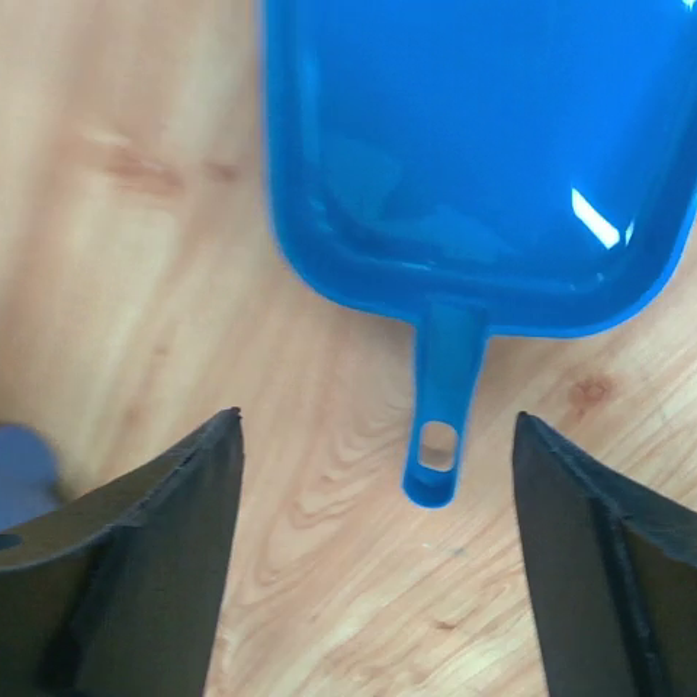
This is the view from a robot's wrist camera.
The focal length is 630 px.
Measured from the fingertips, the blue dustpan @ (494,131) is 0.09 metres away.
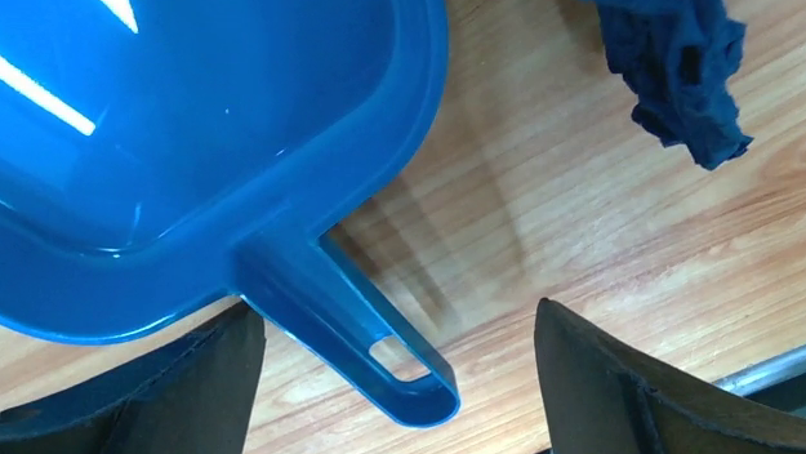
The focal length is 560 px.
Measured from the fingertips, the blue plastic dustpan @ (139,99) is 0.08 metres away.
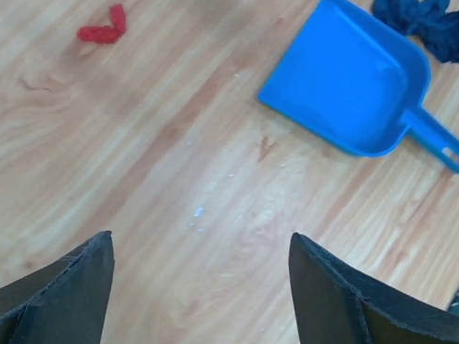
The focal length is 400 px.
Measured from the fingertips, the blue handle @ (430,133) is 0.27 metres away.
